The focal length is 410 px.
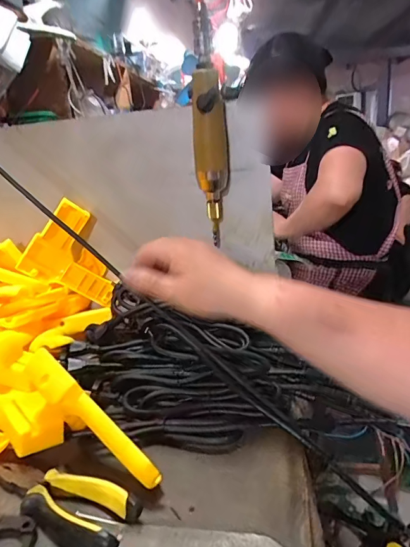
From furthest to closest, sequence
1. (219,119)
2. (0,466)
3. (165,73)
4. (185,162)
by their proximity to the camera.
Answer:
(165,73) > (185,162) > (219,119) > (0,466)

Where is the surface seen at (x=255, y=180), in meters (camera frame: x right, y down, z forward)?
(0.068, -0.125, 0.550)

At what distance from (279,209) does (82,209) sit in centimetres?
70.7

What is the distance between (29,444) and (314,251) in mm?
897

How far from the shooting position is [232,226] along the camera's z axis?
567mm

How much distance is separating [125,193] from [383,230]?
1.038 m

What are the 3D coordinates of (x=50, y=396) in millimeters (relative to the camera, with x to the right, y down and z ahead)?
(-134, 107, 356)

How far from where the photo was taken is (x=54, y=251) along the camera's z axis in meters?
0.583

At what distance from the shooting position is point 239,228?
56.6 cm

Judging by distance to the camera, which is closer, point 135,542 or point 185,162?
point 135,542

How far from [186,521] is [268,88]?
49.50 inches

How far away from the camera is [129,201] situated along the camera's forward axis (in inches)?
23.05

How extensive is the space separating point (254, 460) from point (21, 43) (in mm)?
958

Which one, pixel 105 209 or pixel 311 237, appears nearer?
pixel 105 209

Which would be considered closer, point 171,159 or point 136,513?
point 136,513

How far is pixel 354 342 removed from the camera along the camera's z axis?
33.7 cm

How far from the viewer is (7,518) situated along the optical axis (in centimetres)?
33.3

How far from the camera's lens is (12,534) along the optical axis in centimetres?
32.0

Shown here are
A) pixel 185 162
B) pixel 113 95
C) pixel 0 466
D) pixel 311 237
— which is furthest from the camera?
pixel 113 95

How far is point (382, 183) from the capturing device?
3.778 feet

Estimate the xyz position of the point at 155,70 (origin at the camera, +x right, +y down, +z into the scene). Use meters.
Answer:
(-0.257, -1.064, 2.145)

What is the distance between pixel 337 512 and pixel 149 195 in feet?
3.578

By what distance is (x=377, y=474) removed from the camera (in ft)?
4.028
